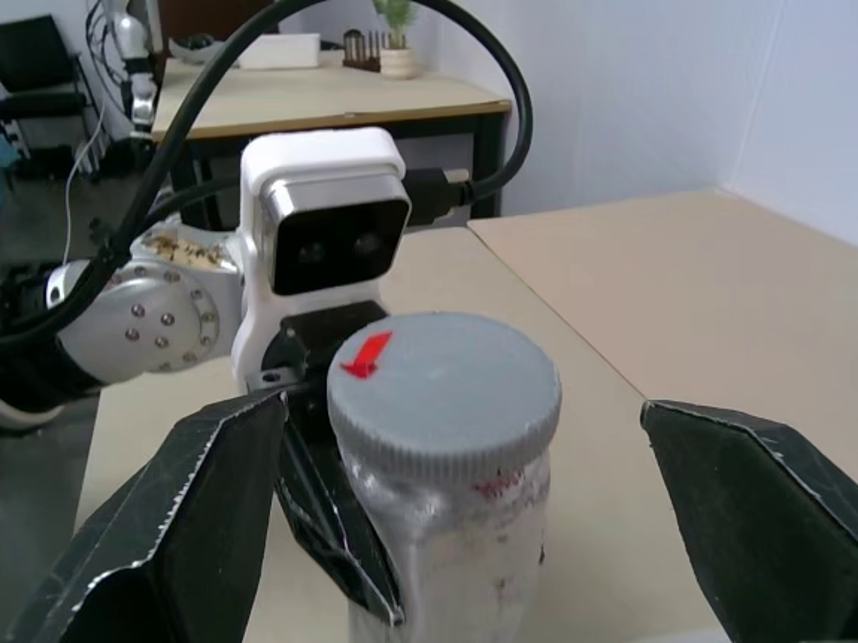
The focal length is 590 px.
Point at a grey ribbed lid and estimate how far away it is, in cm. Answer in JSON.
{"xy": [460, 402], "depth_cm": 11.0}
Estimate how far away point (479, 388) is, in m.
0.113
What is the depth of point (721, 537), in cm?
8.0
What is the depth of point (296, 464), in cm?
16.4
